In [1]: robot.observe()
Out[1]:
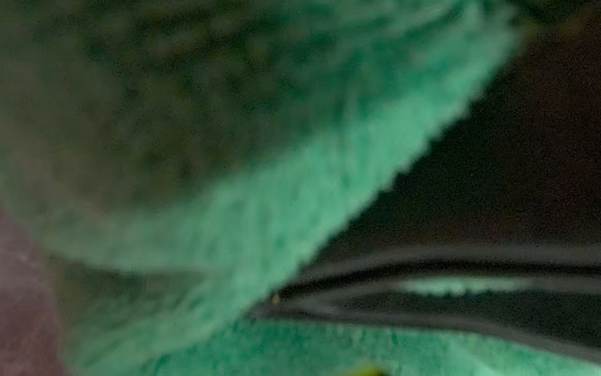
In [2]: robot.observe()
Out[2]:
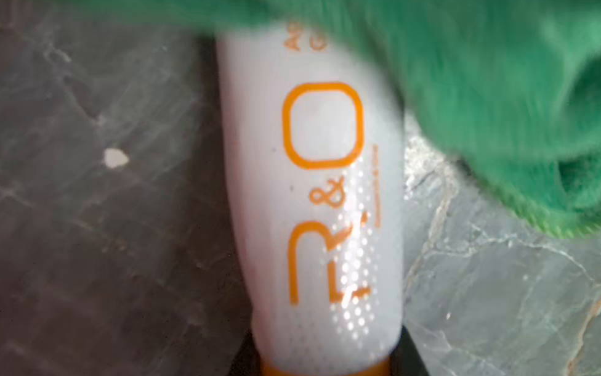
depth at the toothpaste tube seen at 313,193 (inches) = 3.0
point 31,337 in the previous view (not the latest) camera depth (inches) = 3.7
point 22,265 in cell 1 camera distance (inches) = 3.6
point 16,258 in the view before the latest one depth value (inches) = 3.6
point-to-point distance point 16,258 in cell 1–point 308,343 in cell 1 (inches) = 2.4
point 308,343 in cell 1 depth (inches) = 3.0
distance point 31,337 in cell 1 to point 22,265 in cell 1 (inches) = 0.6
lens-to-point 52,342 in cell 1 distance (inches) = 3.8
